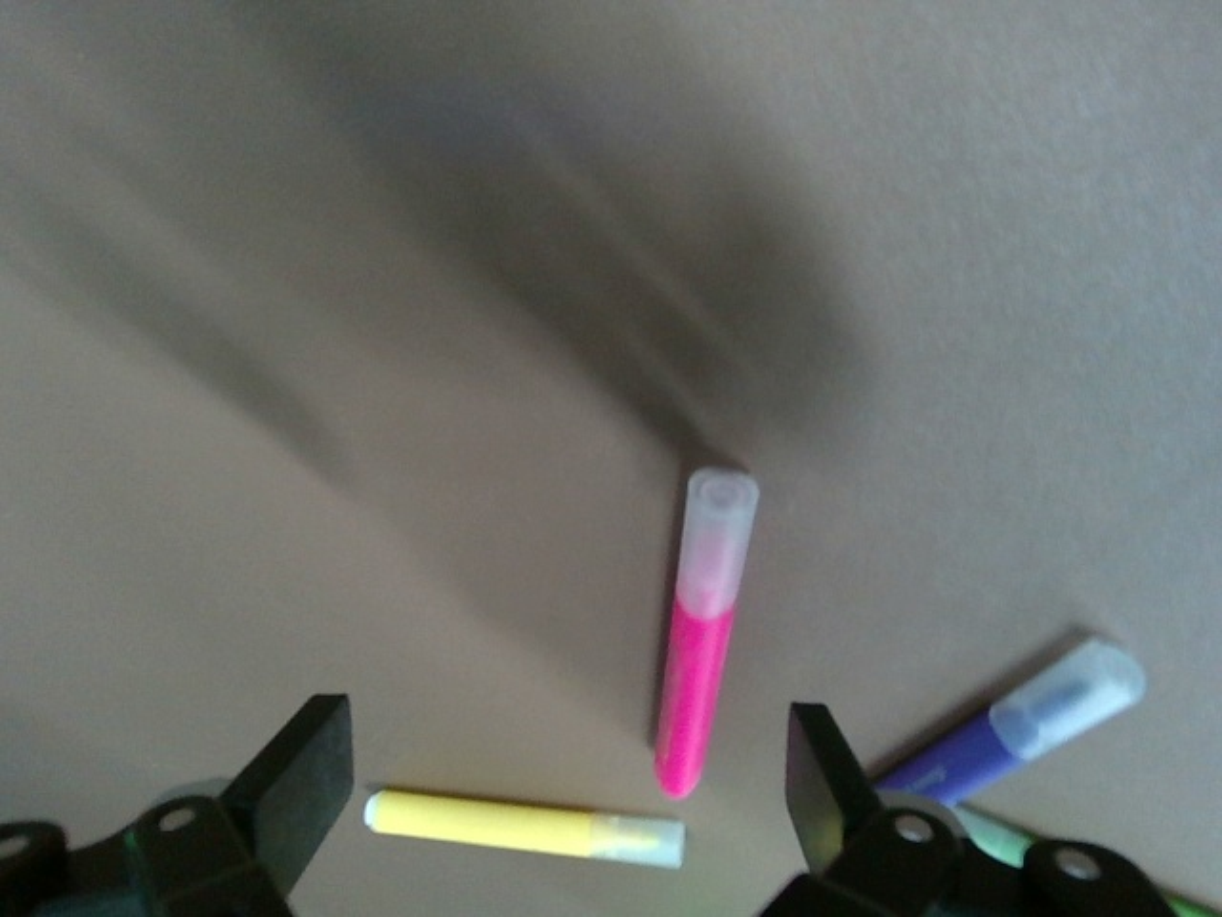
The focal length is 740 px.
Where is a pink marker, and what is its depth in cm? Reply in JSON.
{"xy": [722, 497], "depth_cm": 15.8}
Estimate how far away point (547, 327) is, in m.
0.145
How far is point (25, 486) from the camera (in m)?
0.210
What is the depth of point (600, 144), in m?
0.120
